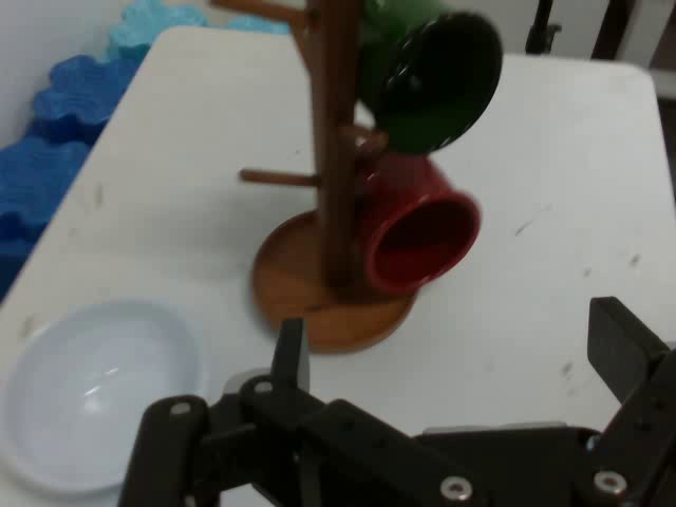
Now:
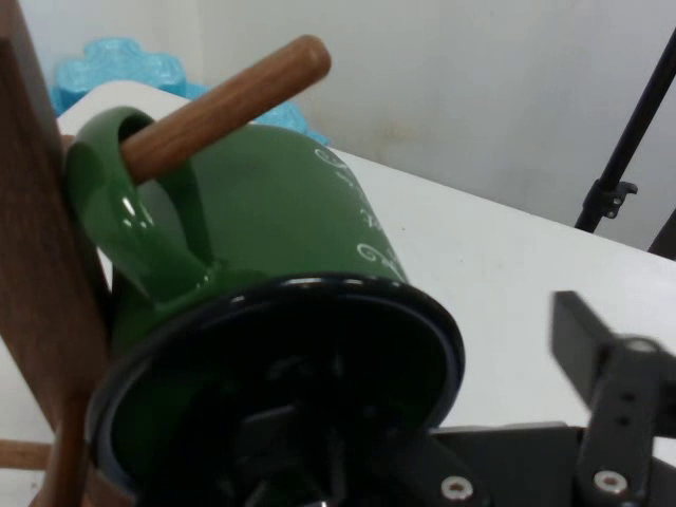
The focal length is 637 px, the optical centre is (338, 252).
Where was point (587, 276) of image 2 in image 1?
[540, 83]
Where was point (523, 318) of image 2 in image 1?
[505, 118]
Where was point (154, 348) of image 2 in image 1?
[400, 56]
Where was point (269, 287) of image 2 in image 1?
[436, 24]
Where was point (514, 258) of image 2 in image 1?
hidden
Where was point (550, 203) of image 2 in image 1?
hidden
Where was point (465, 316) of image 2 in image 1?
hidden
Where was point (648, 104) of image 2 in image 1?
out of view
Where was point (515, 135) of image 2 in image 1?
hidden
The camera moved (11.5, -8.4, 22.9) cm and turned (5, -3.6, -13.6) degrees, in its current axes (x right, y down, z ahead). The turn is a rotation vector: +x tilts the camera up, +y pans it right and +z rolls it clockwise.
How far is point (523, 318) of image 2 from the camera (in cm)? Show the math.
Match in image 1: (505, 118)
Lens distortion: small
Corrected for the turn = (505, 118) rotated by (-5, 3.6, 13.6) degrees = (567, 220)
Shift in y = 220 - 318 = -98 px
Pixels from centre = 220 - 252 = -32 px
Depth = (focal length * move down - pixels from centre * move ahead) / shift = (637 * (-8.4) - (-32) * 22.9) / (-98) = (-5350.8 - (-732.8)) / (-98) = -4618 / (-98) = 47.1 cm
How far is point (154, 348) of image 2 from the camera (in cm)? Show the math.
Match in image 1: (400, 56)
Lens distortion: small
Corrected for the turn = (400, 56) rotated by (-5, 3.6, 13.6) degrees = (476, 138)
Shift in x = 476 - 154 = 322 px
Pixels from centre = 476 - 338 = 138 px
Depth = (focal length * move right - pixels from centre * move ahead) / shift = (637 * 11.5 - 138 * 22.9) / 322 = (7325.5 - 3160.2) / 322 = 4165.3 / 322 = 12.9 cm
